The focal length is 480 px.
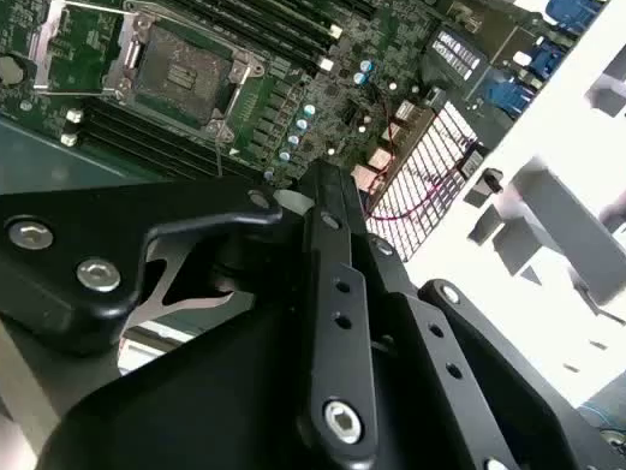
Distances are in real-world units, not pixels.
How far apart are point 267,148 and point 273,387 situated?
0.30 metres

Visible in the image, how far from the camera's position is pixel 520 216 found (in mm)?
416

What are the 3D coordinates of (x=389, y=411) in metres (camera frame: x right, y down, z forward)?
(0.013, 0.029, 0.080)

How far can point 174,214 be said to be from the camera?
94 mm

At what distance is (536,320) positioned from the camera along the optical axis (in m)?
0.49

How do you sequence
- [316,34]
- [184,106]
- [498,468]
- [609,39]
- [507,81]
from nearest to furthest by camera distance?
[498,468], [609,39], [507,81], [316,34], [184,106]

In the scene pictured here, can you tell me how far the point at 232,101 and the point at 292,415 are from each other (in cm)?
30.5

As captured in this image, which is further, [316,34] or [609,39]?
[316,34]

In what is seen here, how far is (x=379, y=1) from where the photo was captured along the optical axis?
12.14 inches

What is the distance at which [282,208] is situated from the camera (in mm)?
121

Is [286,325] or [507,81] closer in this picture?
[286,325]

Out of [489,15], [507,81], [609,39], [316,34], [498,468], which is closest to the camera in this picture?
[498,468]

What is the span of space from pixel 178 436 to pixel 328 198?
86mm

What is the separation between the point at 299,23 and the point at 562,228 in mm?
236

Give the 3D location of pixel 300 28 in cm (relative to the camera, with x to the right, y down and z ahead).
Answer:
(-0.8, -13.9, 31.5)

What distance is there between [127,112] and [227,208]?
0.28 metres

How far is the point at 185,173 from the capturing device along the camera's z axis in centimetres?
37.3

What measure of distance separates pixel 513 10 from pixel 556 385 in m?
0.46

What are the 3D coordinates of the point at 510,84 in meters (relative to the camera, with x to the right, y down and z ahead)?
(0.091, -0.070, 0.222)

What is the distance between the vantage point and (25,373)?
0.215ft

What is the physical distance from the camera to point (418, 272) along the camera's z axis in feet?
0.79

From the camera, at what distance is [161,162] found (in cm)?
36.8
